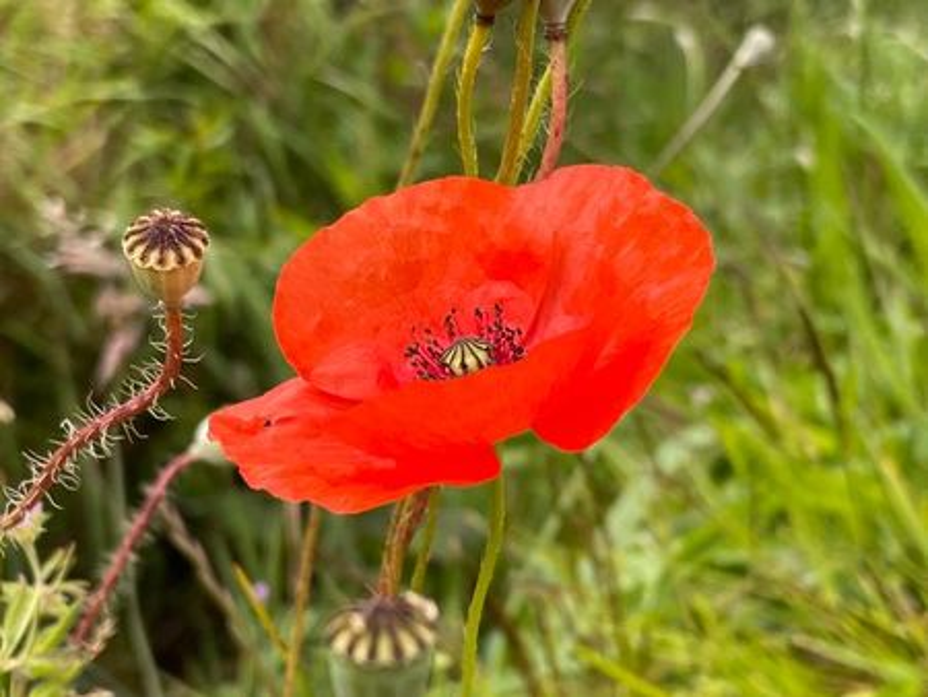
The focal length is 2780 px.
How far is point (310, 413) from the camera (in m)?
0.398
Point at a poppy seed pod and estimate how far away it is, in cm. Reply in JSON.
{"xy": [166, 252], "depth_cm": 37.2}
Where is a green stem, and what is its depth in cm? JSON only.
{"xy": [469, 93], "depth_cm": 40.0}
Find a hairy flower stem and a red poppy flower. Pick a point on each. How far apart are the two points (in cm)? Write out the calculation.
Hairy flower stem: pixel (128, 545), depth ≈ 45.9 cm
Red poppy flower: pixel (467, 330), depth ≈ 42.6 cm
Gap in the image plane ≈ 6.6 cm
Depth gap = 45.9 − 42.6 = 3.3 cm
Total distance = √(gap in the image plane² + depth gap²) = √(6.6² + 3.3²) = 7.4 cm
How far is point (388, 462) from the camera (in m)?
0.381
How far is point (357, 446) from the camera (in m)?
0.382
